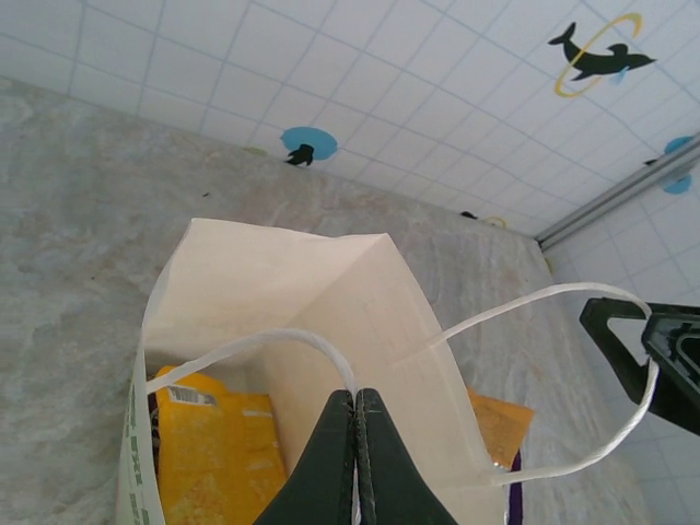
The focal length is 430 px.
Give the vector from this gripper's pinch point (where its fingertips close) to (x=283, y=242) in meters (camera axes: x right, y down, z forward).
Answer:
(-0.038, -0.045, 0.144)

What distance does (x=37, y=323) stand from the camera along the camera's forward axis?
36.8 cm

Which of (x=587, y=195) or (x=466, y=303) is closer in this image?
(x=466, y=303)

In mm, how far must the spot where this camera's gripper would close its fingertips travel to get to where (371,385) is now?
190

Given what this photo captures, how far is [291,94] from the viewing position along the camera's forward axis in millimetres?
567

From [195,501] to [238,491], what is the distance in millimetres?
43

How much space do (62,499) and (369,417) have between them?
1.185ft

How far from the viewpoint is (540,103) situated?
64.5cm

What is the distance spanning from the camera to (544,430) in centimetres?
65.6

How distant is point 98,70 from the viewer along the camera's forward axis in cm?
49.6

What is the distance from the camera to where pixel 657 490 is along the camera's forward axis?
2.451 feet

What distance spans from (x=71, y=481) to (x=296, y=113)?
485 millimetres

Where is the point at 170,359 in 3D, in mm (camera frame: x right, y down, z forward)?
(-145, 77, 345)

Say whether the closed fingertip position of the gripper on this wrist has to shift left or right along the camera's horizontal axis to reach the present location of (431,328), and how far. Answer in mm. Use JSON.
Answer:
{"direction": "right", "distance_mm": 47}

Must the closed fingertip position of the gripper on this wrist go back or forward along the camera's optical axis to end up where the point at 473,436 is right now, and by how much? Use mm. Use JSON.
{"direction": "forward", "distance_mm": 132}

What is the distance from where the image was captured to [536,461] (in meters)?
0.61

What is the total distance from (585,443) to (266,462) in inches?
22.89

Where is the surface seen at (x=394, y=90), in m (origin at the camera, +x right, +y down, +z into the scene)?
(0.063, -0.239, 0.587)

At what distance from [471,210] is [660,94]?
352mm

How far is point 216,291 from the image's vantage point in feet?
0.90

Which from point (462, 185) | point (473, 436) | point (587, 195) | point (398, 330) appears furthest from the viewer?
point (587, 195)

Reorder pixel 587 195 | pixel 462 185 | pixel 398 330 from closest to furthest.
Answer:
pixel 398 330 → pixel 462 185 → pixel 587 195

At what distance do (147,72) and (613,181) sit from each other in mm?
847

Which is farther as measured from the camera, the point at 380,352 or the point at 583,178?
the point at 583,178

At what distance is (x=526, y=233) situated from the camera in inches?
38.81

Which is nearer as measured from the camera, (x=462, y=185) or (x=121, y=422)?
(x=121, y=422)

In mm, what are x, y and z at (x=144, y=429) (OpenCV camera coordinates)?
(-83, 67, 172)
